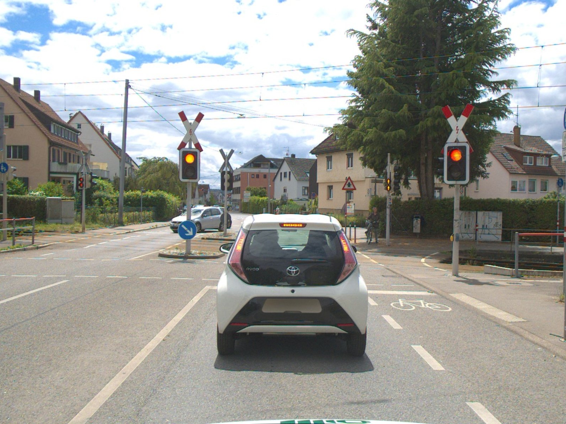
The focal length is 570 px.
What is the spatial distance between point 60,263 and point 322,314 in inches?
473

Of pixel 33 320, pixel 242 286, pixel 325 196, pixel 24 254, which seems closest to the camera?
pixel 242 286

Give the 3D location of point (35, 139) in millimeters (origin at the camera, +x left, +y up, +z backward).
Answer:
(23451, 6586, -54652)

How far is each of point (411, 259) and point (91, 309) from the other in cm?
1380

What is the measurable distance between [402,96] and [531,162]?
40608 millimetres

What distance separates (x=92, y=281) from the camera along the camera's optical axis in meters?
12.1

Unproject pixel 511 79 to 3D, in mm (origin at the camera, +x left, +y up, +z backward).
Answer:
(-11044, 6126, -27369)

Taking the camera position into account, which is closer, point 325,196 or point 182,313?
point 182,313

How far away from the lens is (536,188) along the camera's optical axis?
60199 millimetres

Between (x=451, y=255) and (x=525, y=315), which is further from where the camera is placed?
(x=451, y=255)

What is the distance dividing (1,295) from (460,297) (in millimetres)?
8185

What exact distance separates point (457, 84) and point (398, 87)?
3.50 m

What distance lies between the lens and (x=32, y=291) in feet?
34.3

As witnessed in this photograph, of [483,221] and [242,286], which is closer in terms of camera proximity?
[242,286]

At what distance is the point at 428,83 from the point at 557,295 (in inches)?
742

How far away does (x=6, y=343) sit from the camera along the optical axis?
6497 millimetres

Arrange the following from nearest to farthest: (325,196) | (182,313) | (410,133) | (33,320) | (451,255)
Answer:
(33,320)
(182,313)
(451,255)
(410,133)
(325,196)

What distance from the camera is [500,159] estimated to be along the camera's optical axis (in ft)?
195

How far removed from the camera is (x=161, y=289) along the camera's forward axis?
10.9 meters

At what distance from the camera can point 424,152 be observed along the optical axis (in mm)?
28637

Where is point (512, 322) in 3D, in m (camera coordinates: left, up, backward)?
(-3.24, -1.49, -8.01)

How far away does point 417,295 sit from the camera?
10.8 metres

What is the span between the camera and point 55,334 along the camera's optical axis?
6.91 metres
